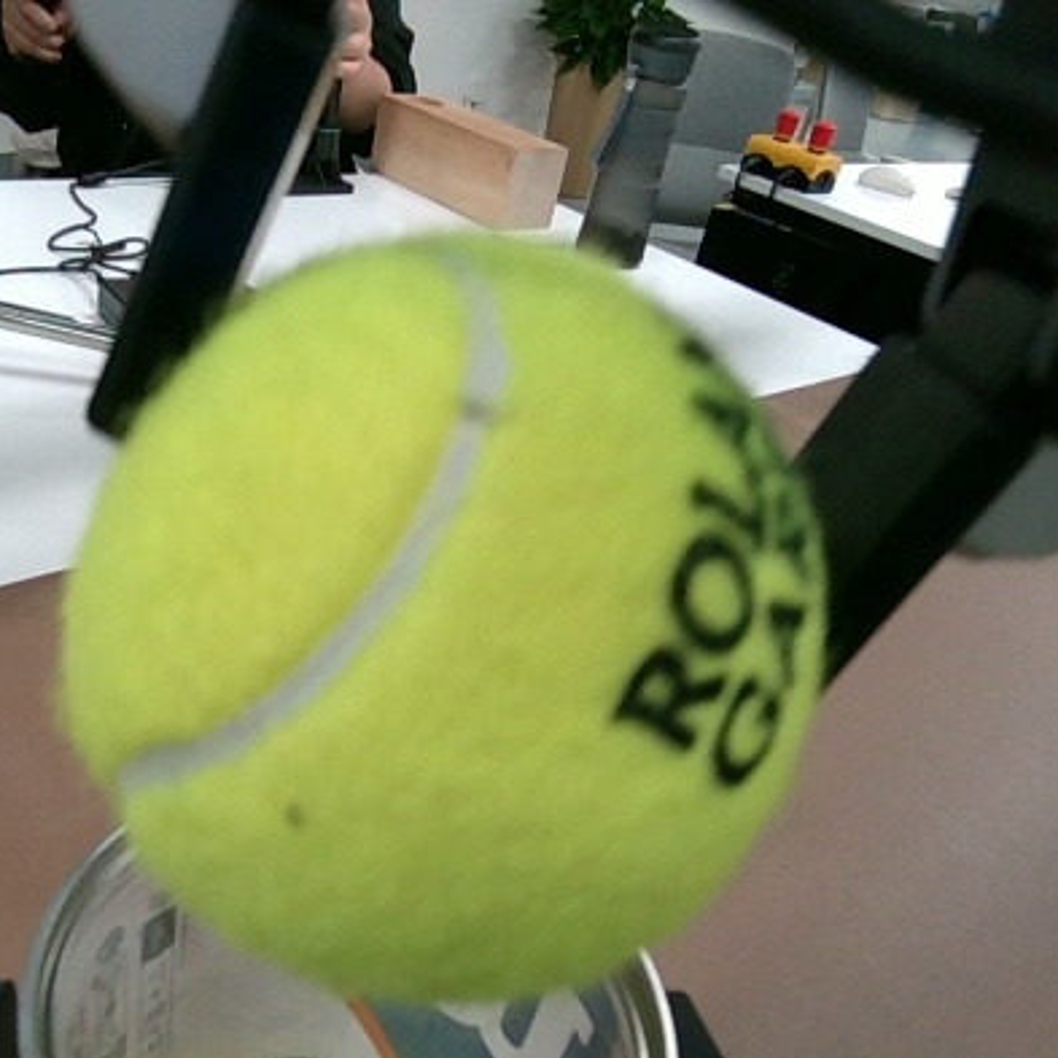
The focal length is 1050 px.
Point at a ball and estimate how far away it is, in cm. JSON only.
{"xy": [440, 604], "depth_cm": 7.9}
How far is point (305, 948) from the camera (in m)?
0.090
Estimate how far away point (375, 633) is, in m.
0.081
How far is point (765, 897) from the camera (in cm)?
43.0
